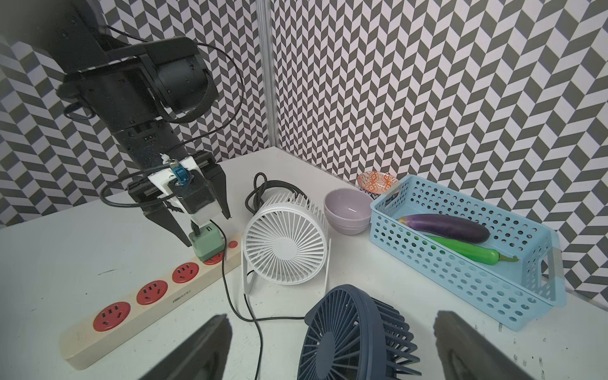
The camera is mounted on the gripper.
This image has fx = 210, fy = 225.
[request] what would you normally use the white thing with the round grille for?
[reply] it's for blowing air to keep you cool.
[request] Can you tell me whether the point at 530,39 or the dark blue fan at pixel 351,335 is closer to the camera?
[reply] The closer one is the dark blue fan at pixel 351,335.
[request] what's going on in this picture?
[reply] a robot arm is reaching down to a green plug on a power strip, on a white table with two small fans, a couple of bowls and a blue basket of vegetables.
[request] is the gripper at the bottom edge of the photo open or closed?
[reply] it's open
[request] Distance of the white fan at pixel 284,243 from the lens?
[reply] Maybe 31.2 centimeters.
